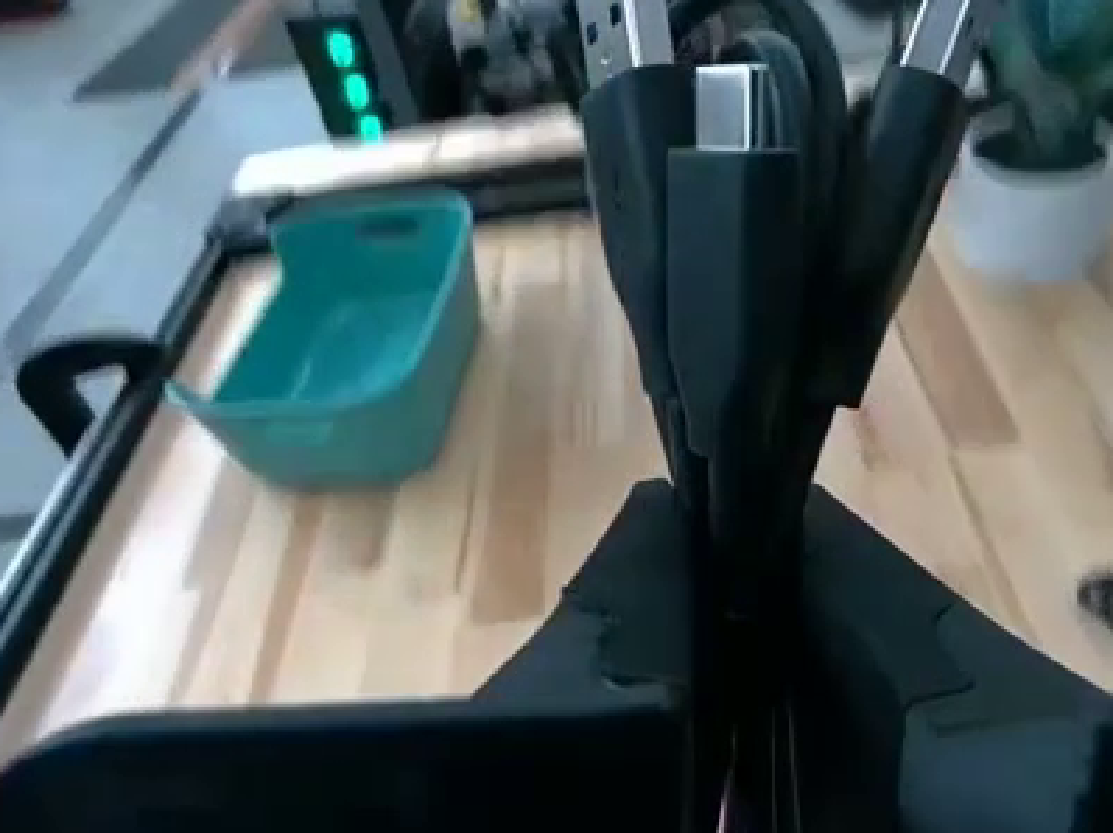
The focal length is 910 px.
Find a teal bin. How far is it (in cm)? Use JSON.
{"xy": [328, 406], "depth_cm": 47.1}
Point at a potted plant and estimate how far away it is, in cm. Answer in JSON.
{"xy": [1080, 32], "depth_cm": 48.6}
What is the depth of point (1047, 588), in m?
0.424
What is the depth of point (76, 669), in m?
0.460
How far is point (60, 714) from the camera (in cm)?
44.2
